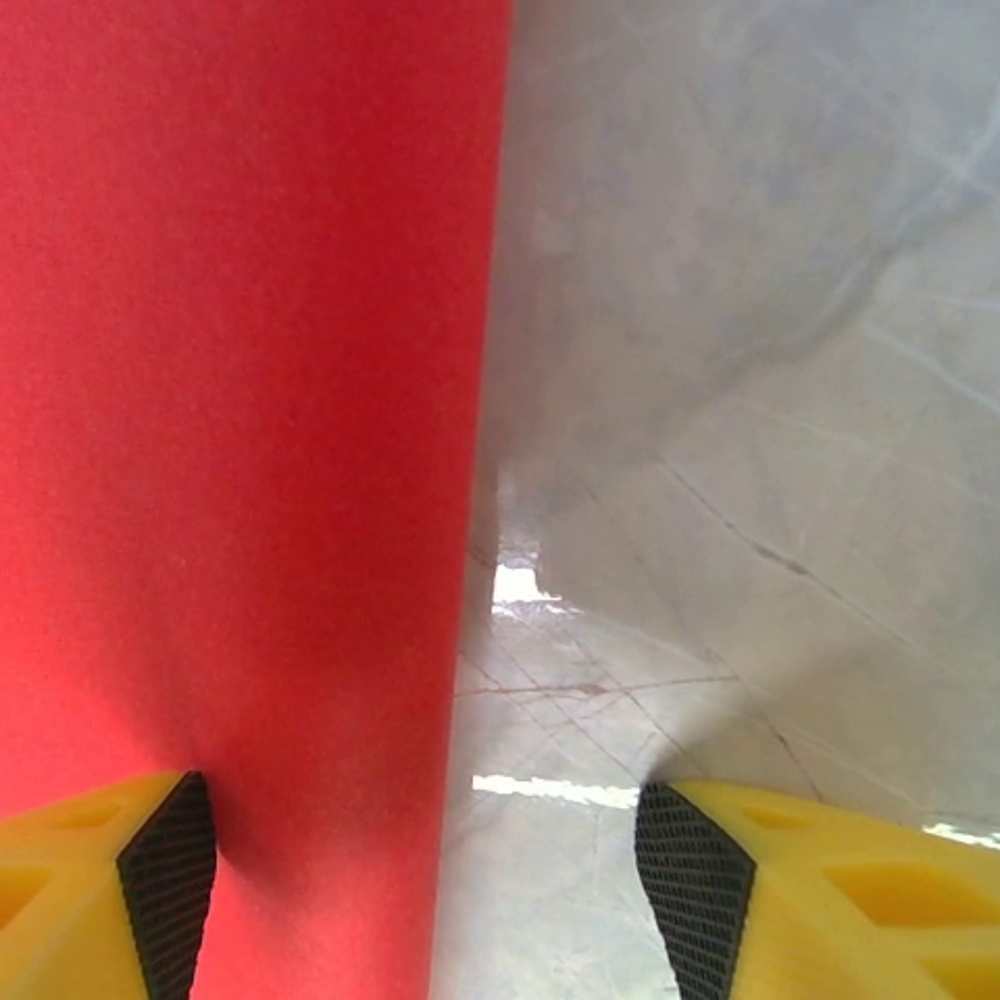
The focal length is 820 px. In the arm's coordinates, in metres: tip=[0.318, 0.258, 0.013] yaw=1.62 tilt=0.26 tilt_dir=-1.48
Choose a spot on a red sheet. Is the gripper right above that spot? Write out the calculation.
Red sheet: at (128, 271)
Spot straight below the gripper: (441, 791)
Error right in the image ~ -0.029 m
Error up in the image ~ 0.059 m
Image right, in the arm's axes = (cos(yaw), sin(yaw)) = (cos(1.62), sin(1.62)) = (-0.049, 0.999)
Image up, in the arm's axes = (-sin(yaw), cos(yaw)) = (-0.999, -0.049)
Move = error right * image right + error up * image up = -0.029 * (-0.049, 0.999) + 0.059 * (-0.999, -0.049) = (-0.058, -0.032) m
New position = tip + move = (0.318, 0.258) + (-0.058, -0.032) = (0.260, 0.226) m
Length of the move = sqrt((-0.058)**2 + (-0.032)**2) = 0.066 m
Lined up (within 0.02 m)? 0.066 >= 0.02, so no
